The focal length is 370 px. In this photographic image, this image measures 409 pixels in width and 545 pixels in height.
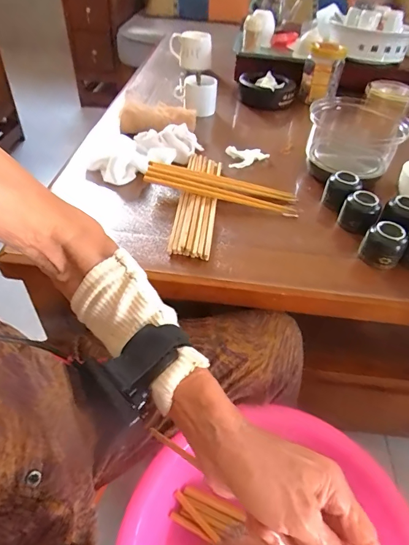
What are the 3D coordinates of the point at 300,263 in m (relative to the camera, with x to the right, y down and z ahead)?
(0.131, -0.013, 0.495)

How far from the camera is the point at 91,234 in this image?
1.042ft

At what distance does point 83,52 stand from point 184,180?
1.570 metres

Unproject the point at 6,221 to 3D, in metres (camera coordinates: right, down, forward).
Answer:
(-0.142, -0.037, 0.265)

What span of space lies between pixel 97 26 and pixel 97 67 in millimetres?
175

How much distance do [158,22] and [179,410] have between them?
2034 millimetres

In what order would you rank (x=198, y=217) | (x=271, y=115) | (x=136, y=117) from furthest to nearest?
(x=271, y=115) > (x=136, y=117) > (x=198, y=217)

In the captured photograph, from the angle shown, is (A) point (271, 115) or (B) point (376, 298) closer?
(B) point (376, 298)

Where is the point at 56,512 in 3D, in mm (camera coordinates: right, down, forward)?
(-114, 185, 295)

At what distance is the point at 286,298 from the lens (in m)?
0.458

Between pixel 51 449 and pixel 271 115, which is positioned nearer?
pixel 51 449

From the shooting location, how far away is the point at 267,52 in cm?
100.8

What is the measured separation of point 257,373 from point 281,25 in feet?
3.708

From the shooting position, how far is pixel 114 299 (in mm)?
295

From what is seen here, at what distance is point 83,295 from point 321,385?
472 mm

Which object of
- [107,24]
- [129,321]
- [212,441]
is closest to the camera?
[212,441]

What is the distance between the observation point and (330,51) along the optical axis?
0.803 meters

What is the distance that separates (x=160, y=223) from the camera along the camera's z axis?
0.532 metres

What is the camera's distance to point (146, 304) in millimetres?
289

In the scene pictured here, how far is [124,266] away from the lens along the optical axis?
307 millimetres

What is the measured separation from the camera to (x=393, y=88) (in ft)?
2.909

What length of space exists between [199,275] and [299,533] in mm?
293

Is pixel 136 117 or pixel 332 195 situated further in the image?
pixel 136 117
